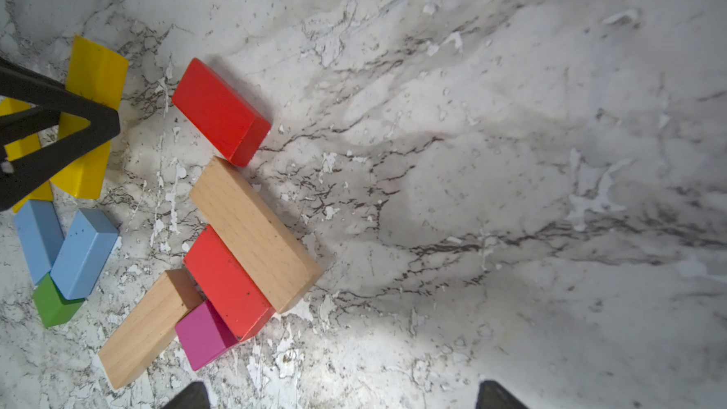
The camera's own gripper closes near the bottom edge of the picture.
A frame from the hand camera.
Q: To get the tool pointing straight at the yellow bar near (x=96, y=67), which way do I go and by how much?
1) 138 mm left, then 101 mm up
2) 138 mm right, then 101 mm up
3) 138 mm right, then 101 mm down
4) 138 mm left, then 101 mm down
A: 1
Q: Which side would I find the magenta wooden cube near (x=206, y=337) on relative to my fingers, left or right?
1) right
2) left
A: 2
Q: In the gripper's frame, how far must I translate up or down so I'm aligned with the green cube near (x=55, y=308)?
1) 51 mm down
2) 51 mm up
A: 1
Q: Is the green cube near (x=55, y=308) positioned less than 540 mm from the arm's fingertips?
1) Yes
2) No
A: 1
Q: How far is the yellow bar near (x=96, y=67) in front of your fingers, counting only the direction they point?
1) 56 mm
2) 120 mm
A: 2
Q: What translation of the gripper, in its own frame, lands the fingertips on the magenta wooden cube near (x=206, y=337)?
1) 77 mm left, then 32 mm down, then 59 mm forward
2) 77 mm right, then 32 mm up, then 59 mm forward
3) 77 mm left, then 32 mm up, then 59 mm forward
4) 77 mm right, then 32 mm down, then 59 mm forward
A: 1
